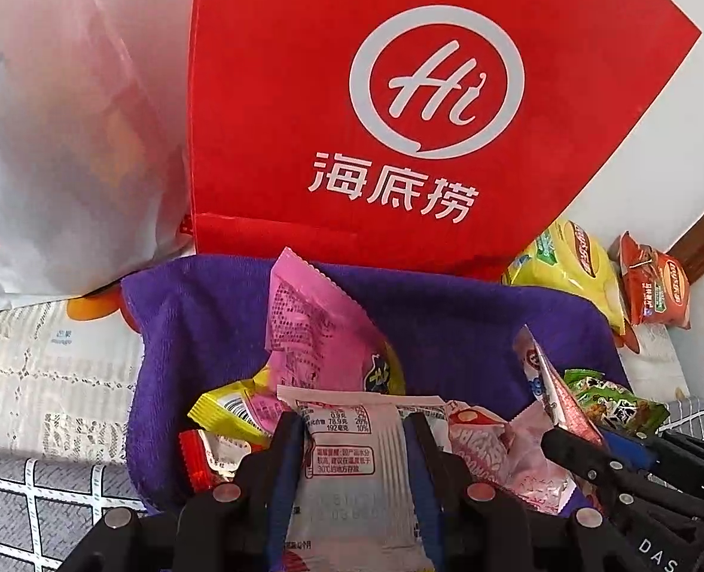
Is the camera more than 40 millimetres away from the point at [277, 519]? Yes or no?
yes
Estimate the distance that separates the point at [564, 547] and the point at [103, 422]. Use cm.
Straight line: 21.2 centimetres.
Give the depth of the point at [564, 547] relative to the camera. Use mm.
Depth: 55 millimetres.
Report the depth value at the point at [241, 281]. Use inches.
About 7.9 inches.
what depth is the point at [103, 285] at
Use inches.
The camera is 7.9 inches from the point at [103, 285].
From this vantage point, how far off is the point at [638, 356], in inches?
Maybe 13.1 inches.
